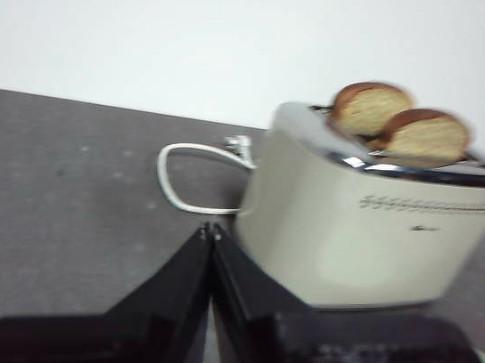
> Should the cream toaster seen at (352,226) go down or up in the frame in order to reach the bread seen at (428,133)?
up
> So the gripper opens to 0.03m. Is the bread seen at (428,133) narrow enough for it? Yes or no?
No
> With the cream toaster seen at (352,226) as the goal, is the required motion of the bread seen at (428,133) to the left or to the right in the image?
left
